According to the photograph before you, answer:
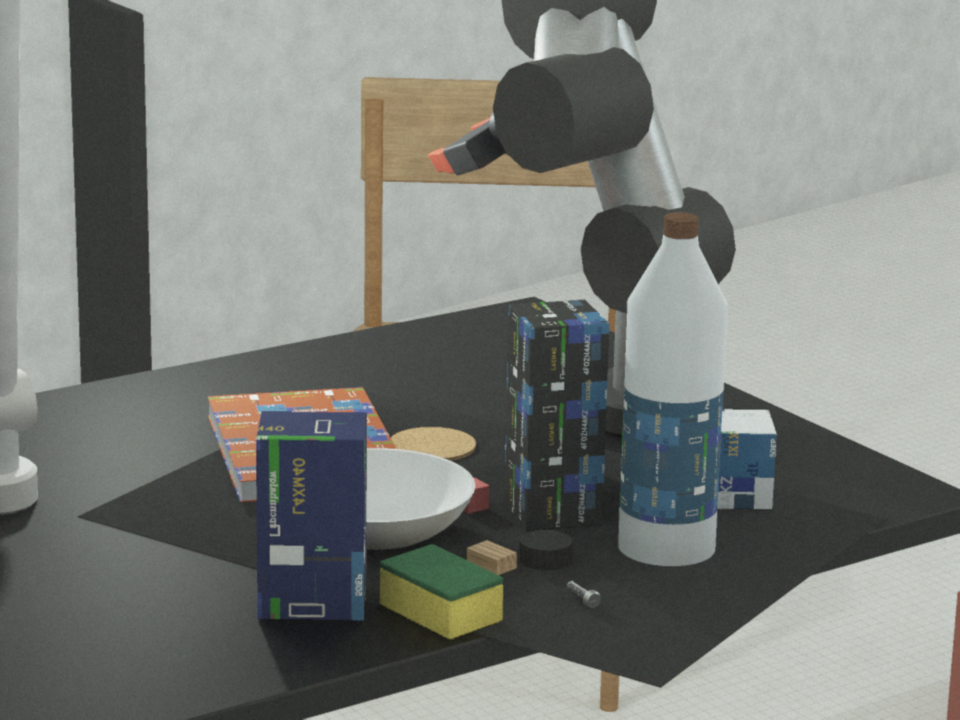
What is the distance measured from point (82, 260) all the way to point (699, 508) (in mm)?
2457

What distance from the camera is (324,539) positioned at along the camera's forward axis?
220.4 centimetres

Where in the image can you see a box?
[311,515]

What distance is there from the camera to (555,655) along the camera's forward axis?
217.2 cm

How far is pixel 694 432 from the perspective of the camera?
2.31 meters

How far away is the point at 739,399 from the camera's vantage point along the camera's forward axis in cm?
276.8

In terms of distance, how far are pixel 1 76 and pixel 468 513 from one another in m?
0.59

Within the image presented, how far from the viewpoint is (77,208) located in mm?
4589

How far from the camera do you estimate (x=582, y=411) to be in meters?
2.39

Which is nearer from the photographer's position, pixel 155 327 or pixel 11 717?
pixel 11 717

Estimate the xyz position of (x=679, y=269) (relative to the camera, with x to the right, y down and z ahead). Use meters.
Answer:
(0.173, -0.078, 2.280)

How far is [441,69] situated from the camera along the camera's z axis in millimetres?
5493

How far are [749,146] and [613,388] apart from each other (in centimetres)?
362.7

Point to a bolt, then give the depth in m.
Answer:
(586, 595), 2.256 m

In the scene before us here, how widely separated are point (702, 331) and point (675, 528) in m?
0.18

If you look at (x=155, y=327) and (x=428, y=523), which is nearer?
(x=428, y=523)

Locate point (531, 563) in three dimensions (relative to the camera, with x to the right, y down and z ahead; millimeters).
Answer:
(46, 181, 2339)

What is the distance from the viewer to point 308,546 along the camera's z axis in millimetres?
2206
